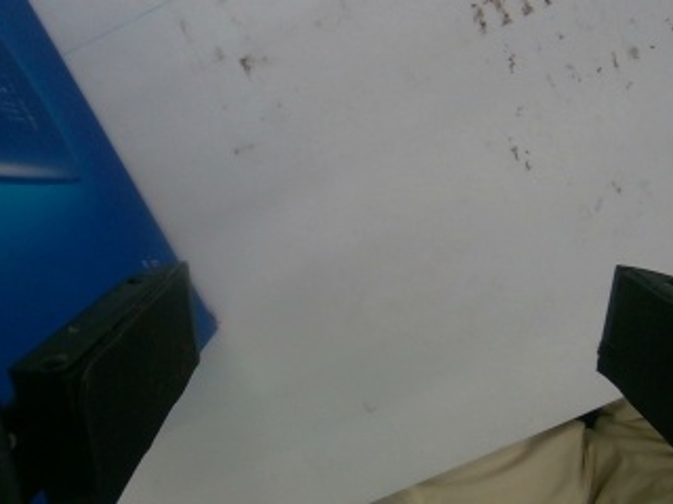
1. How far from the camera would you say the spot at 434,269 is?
It's 250 mm away.
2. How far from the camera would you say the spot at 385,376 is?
It's 263 mm away.
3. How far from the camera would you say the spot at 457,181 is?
It's 240 mm away.
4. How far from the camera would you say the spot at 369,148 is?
It's 237 mm away.
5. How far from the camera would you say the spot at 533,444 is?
It's 381 mm away.
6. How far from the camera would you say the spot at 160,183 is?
It's 241 mm away.
